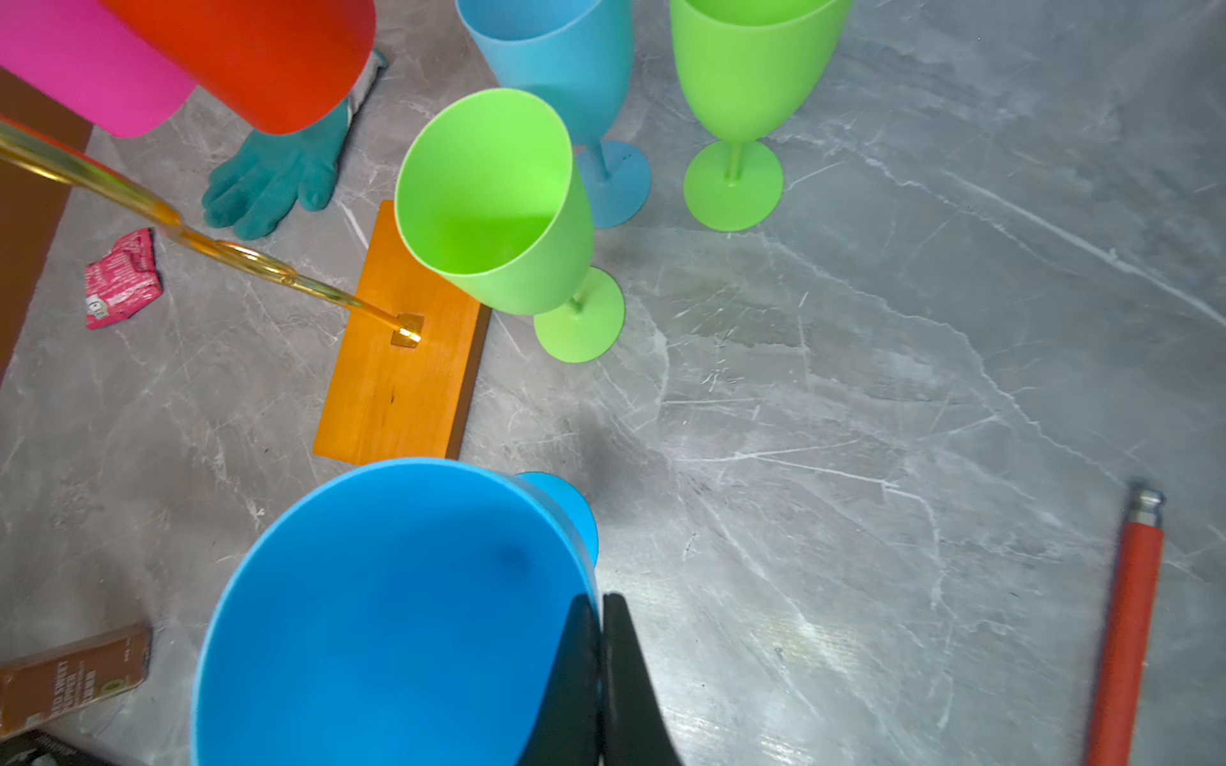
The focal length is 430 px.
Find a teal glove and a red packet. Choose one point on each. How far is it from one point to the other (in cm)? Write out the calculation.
Teal glove: at (283, 168), depth ≈ 42.6 cm
Red packet: at (121, 280), depth ≈ 44.8 cm
Difference in the image plane ≈ 21.0 cm
Depth difference = 44.8 - 42.6 = 2.2 cm
Distance = sqrt(difference in the image plane^2 + depth difference^2) = sqrt(21.0^2 + 2.2^2) = 21.1 cm
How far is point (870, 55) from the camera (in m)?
0.331
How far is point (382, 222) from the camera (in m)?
0.378
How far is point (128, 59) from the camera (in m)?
0.195
